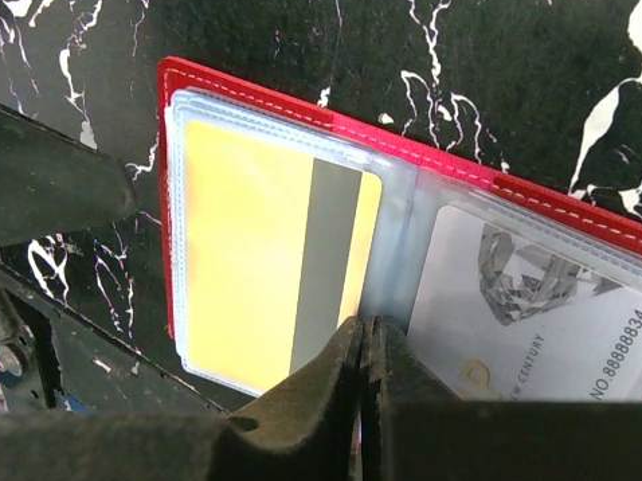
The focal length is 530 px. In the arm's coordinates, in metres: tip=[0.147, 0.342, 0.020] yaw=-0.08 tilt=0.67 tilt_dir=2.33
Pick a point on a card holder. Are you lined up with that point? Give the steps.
Card holder: pixel (580, 214)
Where the gripper would land if lowered vertically: (378, 314)
Error right in the picture ≈ 0.052 m
Error up in the picture ≈ 0.042 m
Picture right, in the arm's axes = (cos(yaw), sin(yaw)) = (cos(-0.08), sin(-0.08)) = (0.997, -0.080)
Picture up, in the arm's axes = (-sin(yaw), cos(yaw)) = (0.080, 0.997)
Move = error right × picture right + error up × picture up = 0.052 × (0.997, -0.080) + 0.042 × (0.080, 0.997) = (0.055, 0.038) m
New position = tip + move = (0.147, 0.342) + (0.055, 0.038) = (0.202, 0.380) m
Distance to move = √(0.055² + 0.038²) = 0.067 m
Lined up (within 0.02 m)? 0.067 ≥ 0.02, so no
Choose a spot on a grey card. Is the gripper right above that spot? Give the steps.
Grey card: pixel (541, 309)
Where the gripper would land if lowered vertically: (378, 314)
Error right in the picture ≈ 0.048 m
Error up in the picture ≈ 0.020 m
Picture right, in the arm's axes = (cos(yaw), sin(yaw)) = (cos(-0.08), sin(-0.08)) = (0.997, -0.080)
Picture up, in the arm's axes = (-sin(yaw), cos(yaw)) = (0.080, 0.997)
Move = error right × picture right + error up × picture up = 0.048 × (0.997, -0.080) + 0.020 × (0.080, 0.997) = (0.049, 0.016) m
New position = tip + move = (0.147, 0.342) + (0.049, 0.016) = (0.196, 0.358) m
Distance to move = √(0.049² + 0.016²) = 0.052 m
Lined up (within 0.02 m)? 0.052 ≥ 0.02, so no
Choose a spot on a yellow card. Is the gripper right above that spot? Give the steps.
Yellow card: pixel (239, 255)
Where the gripper would land if lowered vertically: (378, 314)
Error right in the picture ≈ -0.039 m
Error up in the picture ≈ 0.015 m
Picture right, in the arm's axes = (cos(yaw), sin(yaw)) = (cos(-0.08), sin(-0.08)) = (0.997, -0.080)
Picture up, in the arm's axes = (-sin(yaw), cos(yaw)) = (0.080, 0.997)
Move = error right × picture right + error up × picture up = -0.039 × (0.997, -0.080) + 0.015 × (0.080, 0.997) = (-0.038, 0.018) m
New position = tip + move = (0.147, 0.342) + (-0.038, 0.018) = (0.109, 0.360) m
Distance to move = √((-0.038)² + 0.018²) = 0.042 m
Lined up (within 0.02 m)? 0.042 ≥ 0.02, so no
